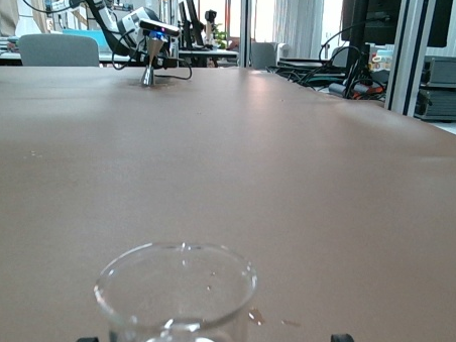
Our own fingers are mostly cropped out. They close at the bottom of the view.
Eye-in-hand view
how far ahead along the gripper direction is the cup near x=175, y=300
(in inches) Number only. 1.7
can u tell if the cup near x=175, y=300 is left or right of gripper left
